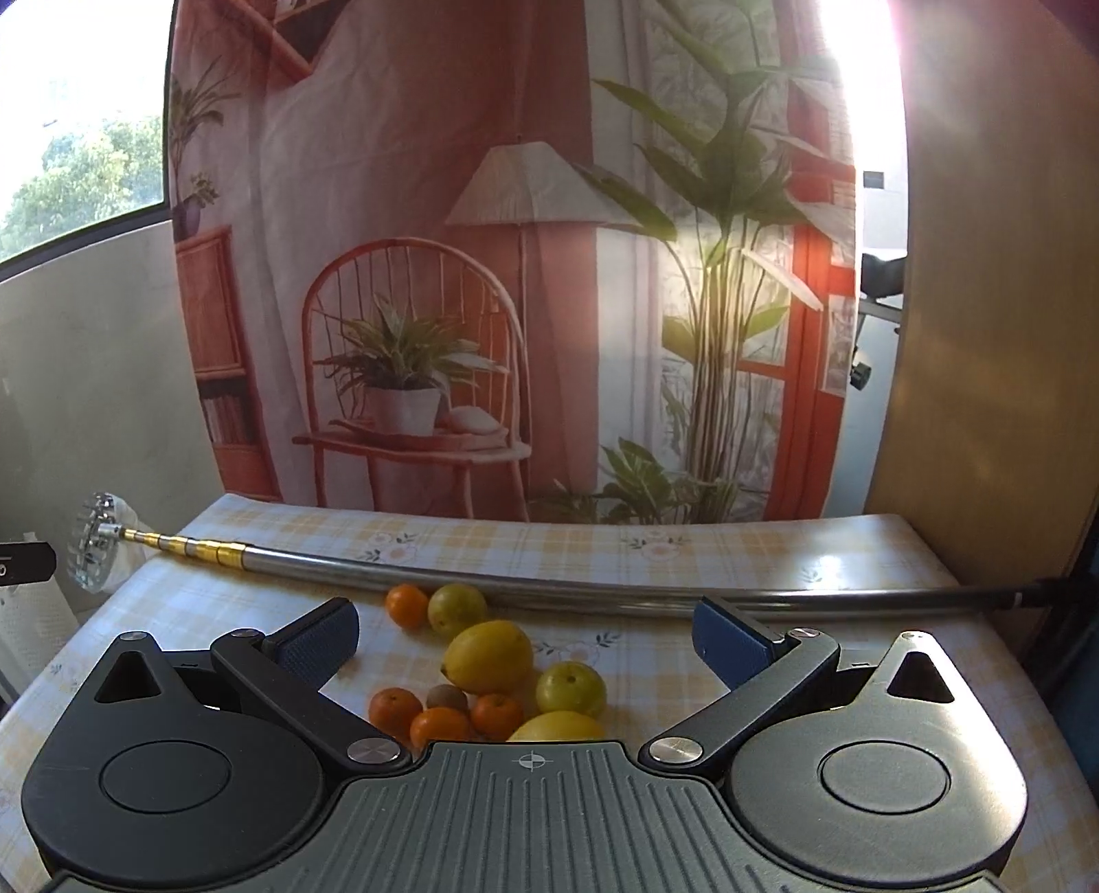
**Question:** Which is closer to where the photo was taken from, the large lemon or the metal pole?
A. the large lemon B. the metal pole
**Answer:** A

**Question:** Report the depth value at the green fruit at pixel (457, 608).
A. 388 mm B. 262 mm
**Answer:** A

**Question:** Width of the large lemon please.
A. 123 mm B. 64 mm C. 33 mm
**Answer:** B

**Question:** Which would the camera see as farther away: the yellow checked tablecloth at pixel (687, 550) or the brown kiwi-like fruit at pixel (448, 698)?
A. the yellow checked tablecloth B. the brown kiwi-like fruit
**Answer:** A

